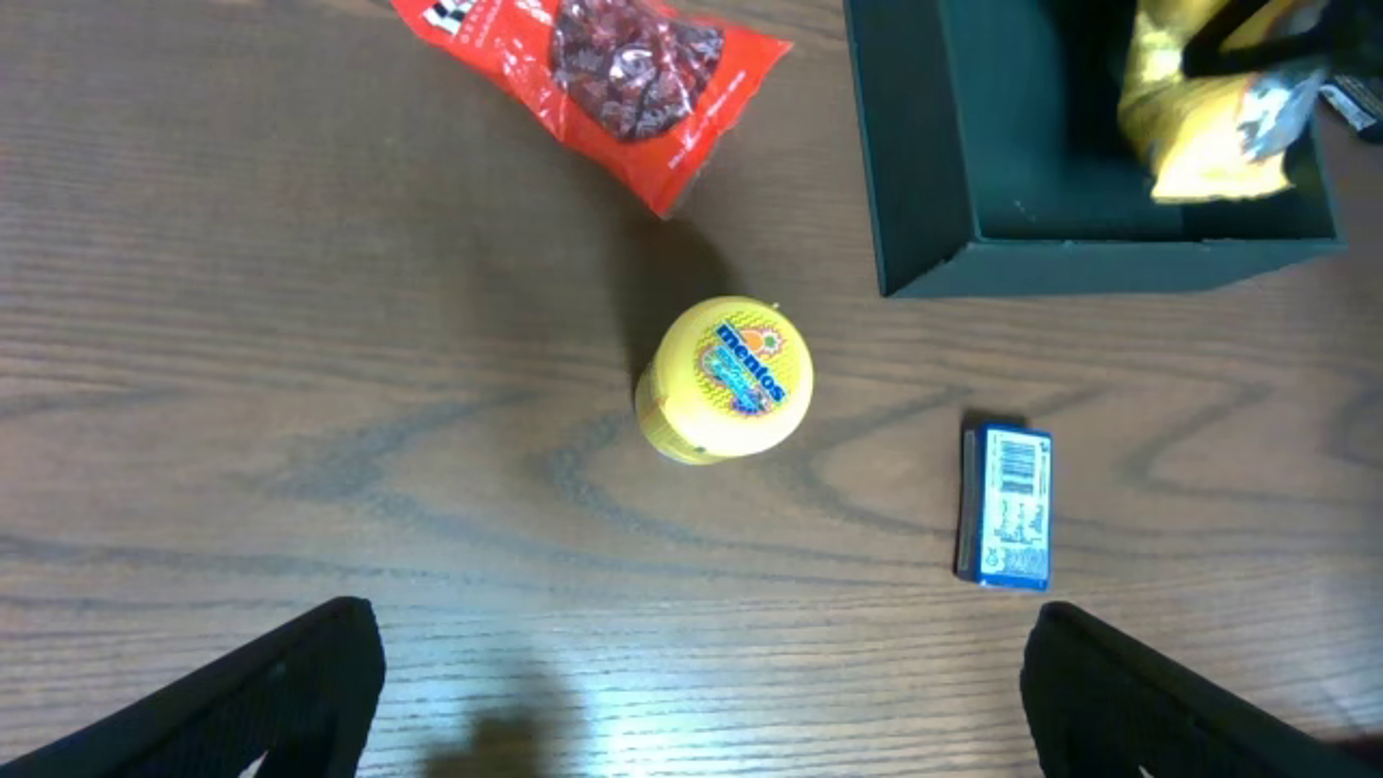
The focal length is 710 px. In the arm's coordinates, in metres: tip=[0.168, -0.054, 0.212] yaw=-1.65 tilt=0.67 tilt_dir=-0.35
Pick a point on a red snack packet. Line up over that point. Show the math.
Red snack packet: pixel (636, 78)
Where the gripper would land: (586, 553)
Gap right in the picture ≈ 0.011 m
Gap up in the picture ≈ 0.212 m
Picture right, in the arm's axes = (cos(yaw), sin(yaw)) = (cos(-1.65), sin(-1.65)) = (-0.079, -0.997)
Picture up, in the arm's axes = (-sin(yaw), cos(yaw)) = (0.997, -0.079)
Move = gap right · picture right + gap up · picture up = 0.011 · (-0.079, -0.997) + 0.212 · (0.997, -0.079) = (0.210, -0.028) m
New position = tip + move = (0.168, -0.054) + (0.210, -0.028) = (0.378, -0.082) m
Distance to move = √(0.210² + (-0.028)²) = 0.212 m
Lined up already (within 0.02 m)? 0.212 ≥ 0.02, so no
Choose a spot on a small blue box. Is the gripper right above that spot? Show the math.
Small blue box: pixel (1005, 452)
Where the gripper would land: (586, 553)
Gap right in the picture ≈ 0.196 m
Gap up in the picture ≈ 0.049 m
Picture right, in the arm's axes = (cos(yaw), sin(yaw)) = (cos(-1.65), sin(-1.65)) = (-0.079, -0.997)
Picture up, in the arm's axes = (-sin(yaw), cos(yaw)) = (0.997, -0.079)
Move = gap right · picture right + gap up · picture up = 0.196 · (-0.079, -0.997) + 0.049 · (0.997, -0.079) = (0.033, -0.199) m
New position = tip + move = (0.168, -0.054) + (0.033, -0.199) = (0.201, -0.253) m
Distance to move = √(0.033² + (-0.199)²) = 0.202 m
Lined up (within 0.02 m)? 0.202 ≥ 0.02, so no
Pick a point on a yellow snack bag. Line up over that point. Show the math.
Yellow snack bag: pixel (1213, 128)
Where the gripper would land: (586, 553)
Gap right in the picture ≈ 0.254 m
Gap up in the picture ≈ 0.185 m
Picture right, in the arm's axes = (cos(yaw), sin(yaw)) = (cos(-1.65), sin(-1.65)) = (-0.079, -0.997)
Picture up, in the arm's axes = (-sin(yaw), cos(yaw)) = (0.997, -0.079)
Move = gap right · picture right + gap up · picture up = 0.254 · (-0.079, -0.997) + 0.185 · (0.997, -0.079) = (0.164, -0.268) m
New position = tip + move = (0.168, -0.054) + (0.164, -0.268) = (0.332, -0.322) m
Distance to move = √(0.164² + (-0.268)²) = 0.314 m
Lined up already (within 0.02 m)? 0.314 ≥ 0.02, so no
